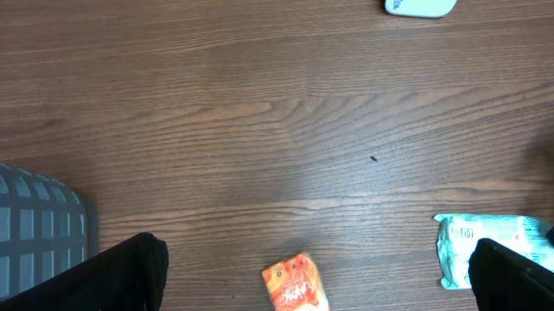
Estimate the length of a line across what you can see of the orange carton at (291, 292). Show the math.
True size ≈ 5.3 cm
Edge pixels: (271, 299), (321, 282)
Size in pixels = √((321 − 271)² + (299 − 282)²) = 53 px
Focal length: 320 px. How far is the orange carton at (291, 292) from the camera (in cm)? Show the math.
Distance = focal length × true size / size in pixels = 320 × 5.3 / 53 = 32.0 cm
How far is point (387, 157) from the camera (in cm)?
38.3
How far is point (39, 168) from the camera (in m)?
0.369
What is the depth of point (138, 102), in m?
0.392
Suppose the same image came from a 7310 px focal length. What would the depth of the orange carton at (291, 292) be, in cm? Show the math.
Distance = focal length × true size / size in pixels = 7310 × 5.3 / 53 = 731.0 cm
